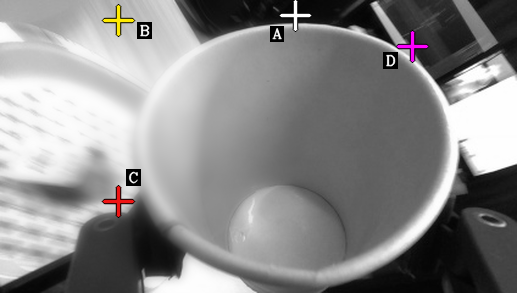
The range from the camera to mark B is 0.38 m.
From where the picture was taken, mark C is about 0.17 m away.
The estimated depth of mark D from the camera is 1.63 m.
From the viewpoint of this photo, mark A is 1.77 m away.
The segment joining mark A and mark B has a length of 1.61 m.
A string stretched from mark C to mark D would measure 1.91 m.
